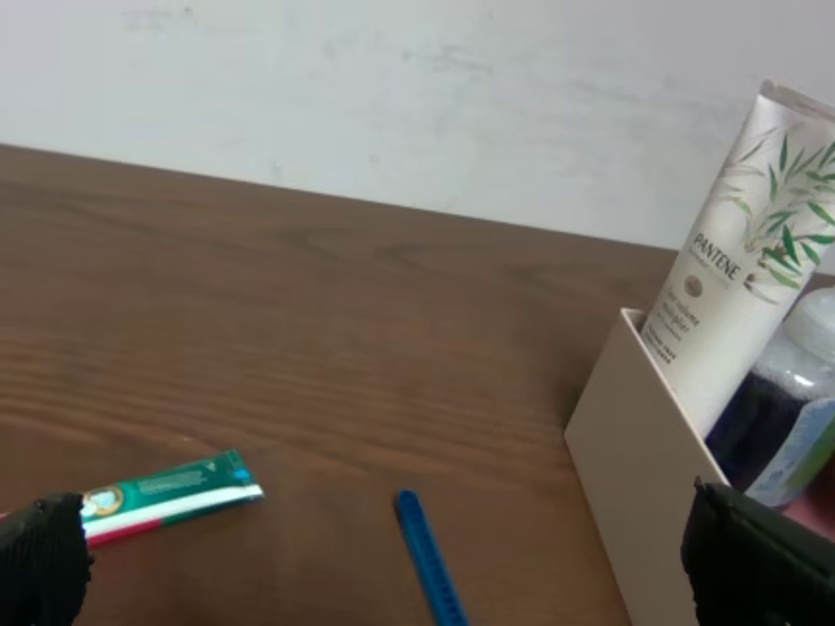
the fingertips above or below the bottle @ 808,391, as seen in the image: below
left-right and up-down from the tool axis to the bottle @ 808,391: 195 millimetres right, 88 millimetres down
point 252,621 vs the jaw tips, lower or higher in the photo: lower
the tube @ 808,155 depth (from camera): 235 millimetres
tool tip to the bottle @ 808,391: 269 millimetres
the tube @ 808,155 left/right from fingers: 164 millimetres right
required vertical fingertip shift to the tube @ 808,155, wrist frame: 18 millimetres up
